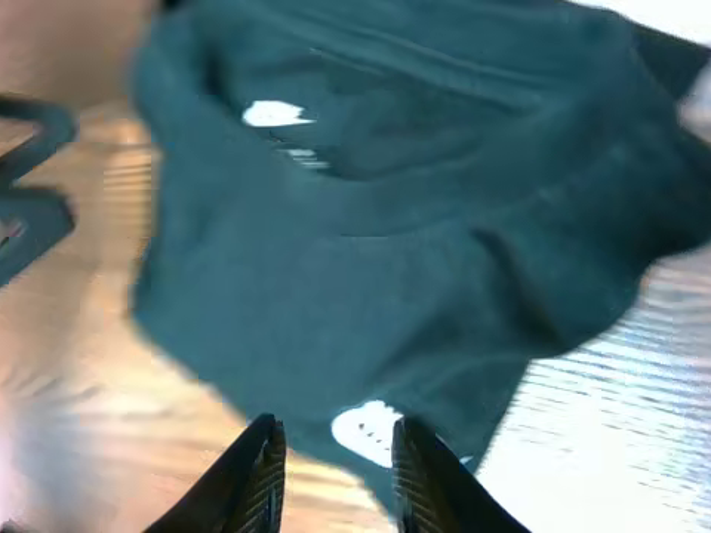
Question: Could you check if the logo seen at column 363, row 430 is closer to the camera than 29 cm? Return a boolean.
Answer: True

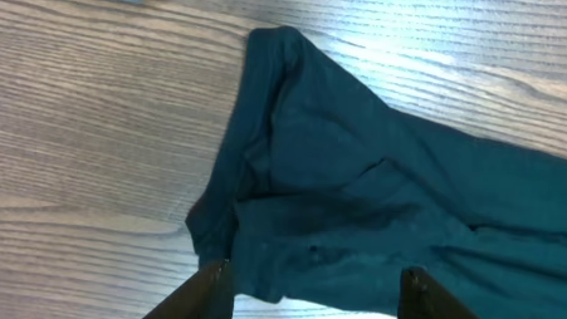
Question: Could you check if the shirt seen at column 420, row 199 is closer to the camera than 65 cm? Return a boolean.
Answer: True

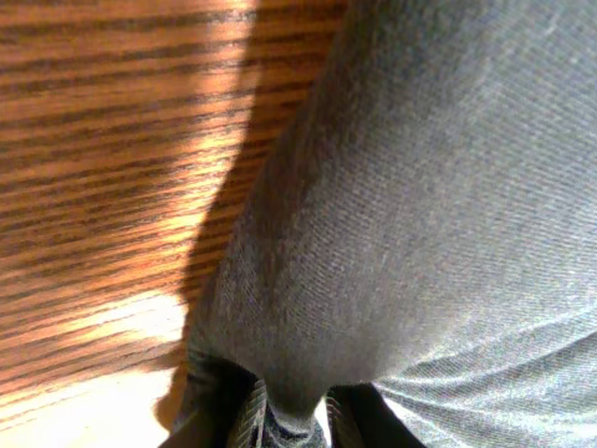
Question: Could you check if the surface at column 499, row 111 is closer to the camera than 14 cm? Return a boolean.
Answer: True

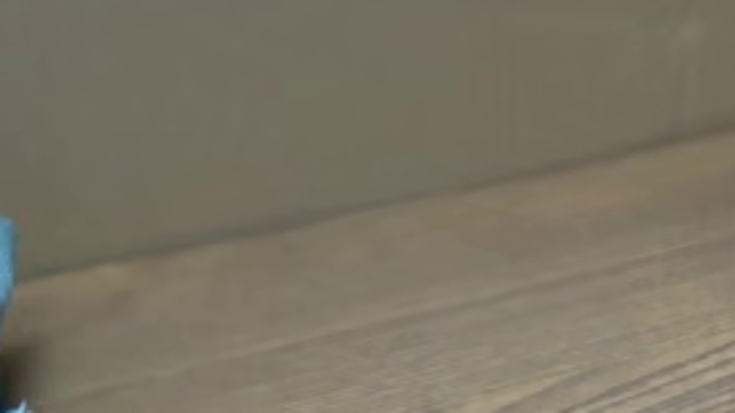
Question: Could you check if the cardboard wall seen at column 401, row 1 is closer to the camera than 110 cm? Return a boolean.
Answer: True

